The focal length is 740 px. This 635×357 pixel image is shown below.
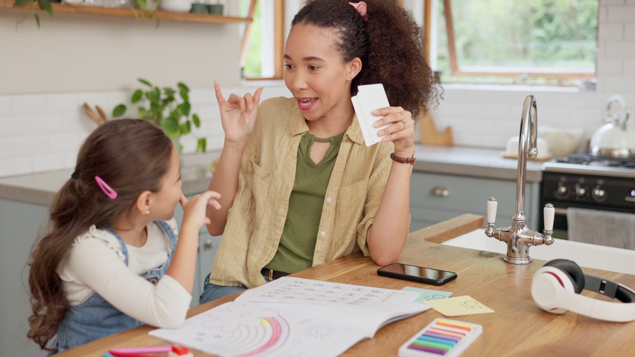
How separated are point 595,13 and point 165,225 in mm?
3399

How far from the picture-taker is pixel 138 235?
5.66ft

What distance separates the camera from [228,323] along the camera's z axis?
55.3 inches

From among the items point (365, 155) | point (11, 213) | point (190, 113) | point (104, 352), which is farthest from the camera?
point (190, 113)

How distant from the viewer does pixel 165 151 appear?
1661 mm

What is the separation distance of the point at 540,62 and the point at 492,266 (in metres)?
3.01

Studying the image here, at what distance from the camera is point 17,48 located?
3135 mm

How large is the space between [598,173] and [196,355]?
275 cm

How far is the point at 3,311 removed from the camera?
3.09m

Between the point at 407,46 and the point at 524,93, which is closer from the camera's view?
the point at 407,46

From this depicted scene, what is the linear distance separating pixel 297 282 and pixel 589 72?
10.8 ft

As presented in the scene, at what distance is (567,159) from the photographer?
3.82 meters

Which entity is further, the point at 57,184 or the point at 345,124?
the point at 57,184

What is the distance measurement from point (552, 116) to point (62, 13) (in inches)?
108

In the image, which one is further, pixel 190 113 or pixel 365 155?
pixel 190 113

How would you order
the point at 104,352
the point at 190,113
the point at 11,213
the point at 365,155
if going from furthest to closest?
the point at 190,113
the point at 11,213
the point at 365,155
the point at 104,352

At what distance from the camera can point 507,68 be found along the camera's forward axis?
473 centimetres

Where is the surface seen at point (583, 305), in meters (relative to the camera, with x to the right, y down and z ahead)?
(0.53, 0.25, 1.48)

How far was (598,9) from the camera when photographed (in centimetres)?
416

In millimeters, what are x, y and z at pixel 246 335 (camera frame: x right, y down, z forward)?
(-127, 284, 1336)

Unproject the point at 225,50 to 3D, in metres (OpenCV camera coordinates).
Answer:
(-0.52, -0.72, 4.14)

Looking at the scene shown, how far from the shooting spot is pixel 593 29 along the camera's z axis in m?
4.37

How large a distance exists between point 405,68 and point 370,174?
353mm
